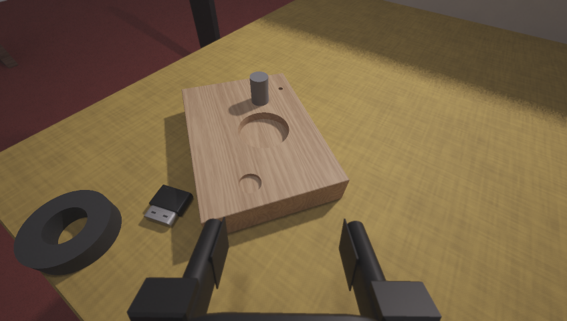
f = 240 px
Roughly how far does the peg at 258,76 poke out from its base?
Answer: 32 mm.
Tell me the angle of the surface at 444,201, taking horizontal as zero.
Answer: 0°.
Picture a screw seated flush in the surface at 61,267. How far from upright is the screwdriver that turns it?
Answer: 89°.
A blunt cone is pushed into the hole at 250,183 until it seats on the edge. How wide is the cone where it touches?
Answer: 20 mm.
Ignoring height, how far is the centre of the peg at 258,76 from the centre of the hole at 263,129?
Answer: 49 mm.
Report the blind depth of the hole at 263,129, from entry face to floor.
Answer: 10 mm.
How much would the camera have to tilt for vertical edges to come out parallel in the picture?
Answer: 51°.
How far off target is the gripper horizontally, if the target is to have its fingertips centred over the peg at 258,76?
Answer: 181 mm.
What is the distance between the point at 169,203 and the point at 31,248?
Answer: 98 mm.
